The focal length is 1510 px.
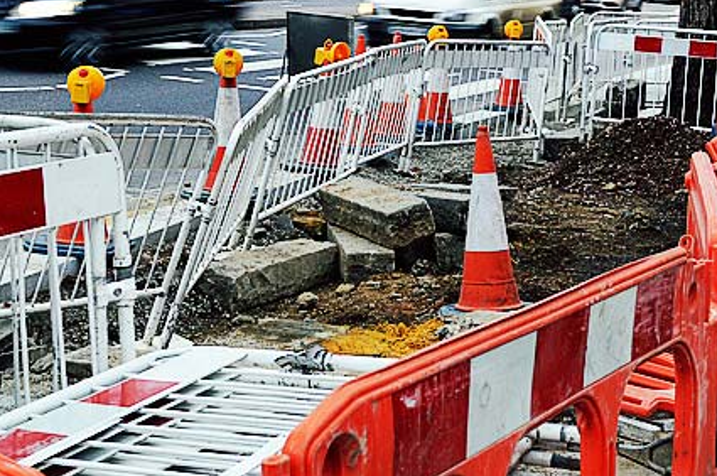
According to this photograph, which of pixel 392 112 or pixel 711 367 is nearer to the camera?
pixel 711 367

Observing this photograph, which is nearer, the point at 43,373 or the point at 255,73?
the point at 43,373

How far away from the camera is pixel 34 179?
4.70 metres

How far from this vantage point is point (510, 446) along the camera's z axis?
3.08 metres

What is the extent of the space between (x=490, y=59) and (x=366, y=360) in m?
8.90

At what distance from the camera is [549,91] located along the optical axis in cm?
1489

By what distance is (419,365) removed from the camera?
265 centimetres

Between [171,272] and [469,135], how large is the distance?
23.1 ft

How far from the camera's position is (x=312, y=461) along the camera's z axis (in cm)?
224

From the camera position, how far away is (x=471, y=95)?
13729 millimetres

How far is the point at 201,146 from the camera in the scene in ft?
29.7

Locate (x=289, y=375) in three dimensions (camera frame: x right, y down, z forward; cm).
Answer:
(-23, 45, 496)

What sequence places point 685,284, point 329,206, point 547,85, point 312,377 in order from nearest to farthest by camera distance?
1. point 685,284
2. point 312,377
3. point 329,206
4. point 547,85

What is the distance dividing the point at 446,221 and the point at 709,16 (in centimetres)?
711

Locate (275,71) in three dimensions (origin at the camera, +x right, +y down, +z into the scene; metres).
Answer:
(-1.22, -2.46, 22.32)

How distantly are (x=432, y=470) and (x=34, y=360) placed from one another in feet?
15.1

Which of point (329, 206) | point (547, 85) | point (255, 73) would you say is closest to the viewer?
point (329, 206)

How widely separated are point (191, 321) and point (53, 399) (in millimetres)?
3473

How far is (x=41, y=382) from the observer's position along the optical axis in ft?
21.2

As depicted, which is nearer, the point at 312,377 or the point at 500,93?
the point at 312,377

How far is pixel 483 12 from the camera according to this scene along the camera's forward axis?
73.9ft

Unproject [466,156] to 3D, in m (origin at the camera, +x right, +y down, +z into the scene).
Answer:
(0.96, -0.72, 13.34)

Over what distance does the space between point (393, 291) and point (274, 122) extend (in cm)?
128
